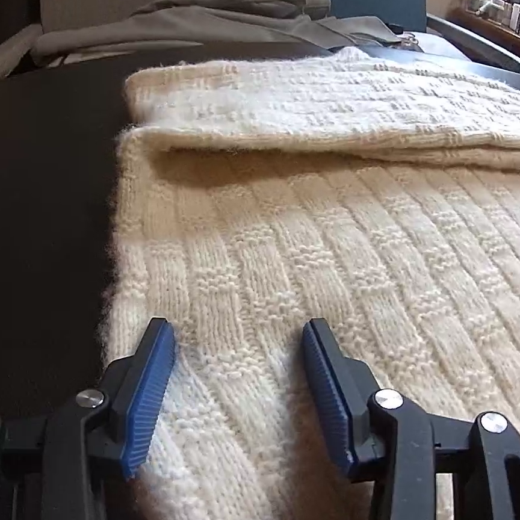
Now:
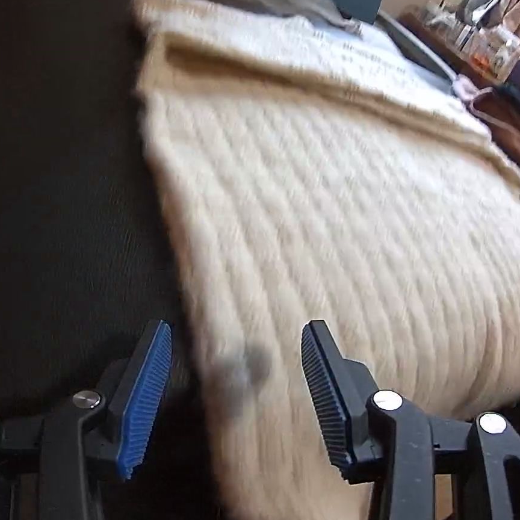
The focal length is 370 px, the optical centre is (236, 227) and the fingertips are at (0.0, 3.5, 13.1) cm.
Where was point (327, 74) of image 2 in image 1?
[412, 130]
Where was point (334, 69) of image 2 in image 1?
[420, 118]
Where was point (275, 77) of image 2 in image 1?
[335, 156]
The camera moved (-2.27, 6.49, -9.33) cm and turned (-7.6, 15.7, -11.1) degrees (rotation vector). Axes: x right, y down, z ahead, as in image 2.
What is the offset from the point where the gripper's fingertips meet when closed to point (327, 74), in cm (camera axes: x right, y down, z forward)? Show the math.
Same point in image 1: (412, 130)
Lens distortion: too large to triangulate
Depth ≈ 27.9 cm
Right of the camera ≈ 7.5 cm
Down from the camera ≈ -12.6 cm
From the fingertips = (right, down, depth) − fingertips = (7.5, -12.6, 27.9) − (0.0, 3.5, 13.1) = (7.5, -16.1, 14.8) cm
Would the fingertips close on that exact spot? no
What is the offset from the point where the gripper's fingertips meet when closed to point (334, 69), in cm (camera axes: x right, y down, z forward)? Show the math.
Same point in image 1: (420, 118)
Lens distortion: too large to triangulate
Depth ≈ 29.3 cm
Right of the camera ≈ 8.6 cm
Down from the camera ≈ -13.7 cm
From the fingertips = (right, down, depth) − fingertips = (8.6, -13.7, 29.3) − (0.0, 3.5, 13.1) = (8.6, -17.2, 16.2) cm
Would the fingertips close on that exact spot? no
